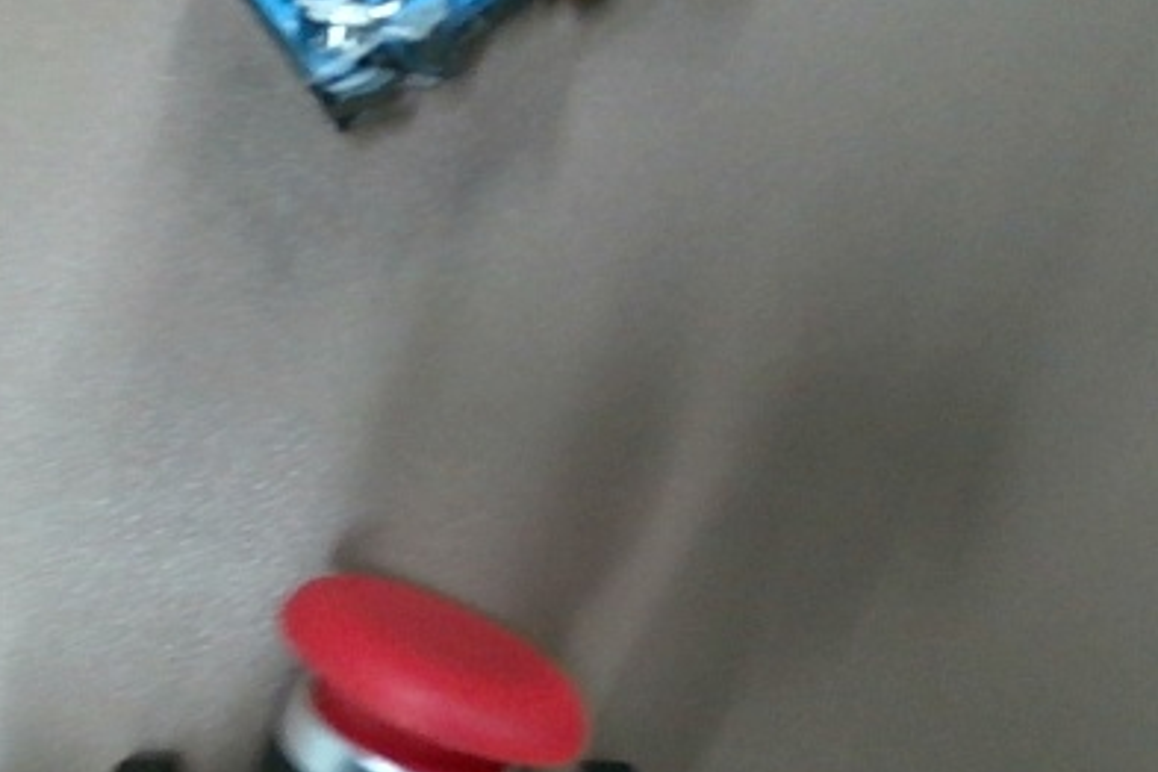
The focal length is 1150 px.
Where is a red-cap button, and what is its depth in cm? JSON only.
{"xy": [422, 682], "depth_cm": 13.1}
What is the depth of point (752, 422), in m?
0.156
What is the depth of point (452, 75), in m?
0.154
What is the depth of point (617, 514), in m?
0.155
